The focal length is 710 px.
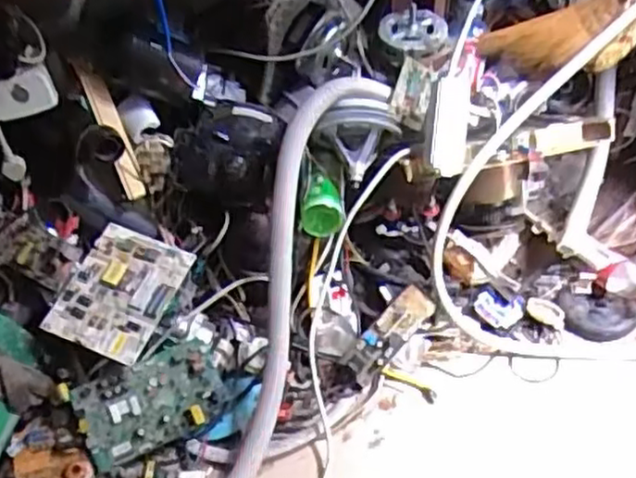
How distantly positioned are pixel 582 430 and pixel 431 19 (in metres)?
0.693

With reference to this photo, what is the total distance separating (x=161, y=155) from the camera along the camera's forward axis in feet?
3.784

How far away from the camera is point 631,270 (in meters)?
1.235

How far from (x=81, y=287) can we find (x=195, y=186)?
9.73 inches

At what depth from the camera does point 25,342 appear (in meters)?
1.056

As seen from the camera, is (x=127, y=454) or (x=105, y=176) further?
(x=105, y=176)

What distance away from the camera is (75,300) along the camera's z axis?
1.032 meters

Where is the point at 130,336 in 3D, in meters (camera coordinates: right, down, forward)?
(-0.266, 0.139, 1.007)

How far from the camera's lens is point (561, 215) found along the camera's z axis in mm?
1239

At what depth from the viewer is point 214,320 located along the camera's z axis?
3.844ft

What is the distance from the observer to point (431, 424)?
111.5 cm

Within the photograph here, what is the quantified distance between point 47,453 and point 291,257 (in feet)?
1.493

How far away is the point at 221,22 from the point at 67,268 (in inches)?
17.64

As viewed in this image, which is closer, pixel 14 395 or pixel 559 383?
pixel 14 395

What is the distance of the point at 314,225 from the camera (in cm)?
113.8

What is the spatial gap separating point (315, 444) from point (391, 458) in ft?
0.379

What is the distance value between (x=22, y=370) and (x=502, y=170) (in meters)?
0.787

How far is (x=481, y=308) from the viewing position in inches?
48.42

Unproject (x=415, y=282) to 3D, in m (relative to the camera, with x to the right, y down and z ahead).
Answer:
(0.158, 0.070, 1.170)

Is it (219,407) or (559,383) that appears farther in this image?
(559,383)

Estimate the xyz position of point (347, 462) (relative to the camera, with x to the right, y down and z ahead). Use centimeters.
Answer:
(4.4, 33.2, 106.4)
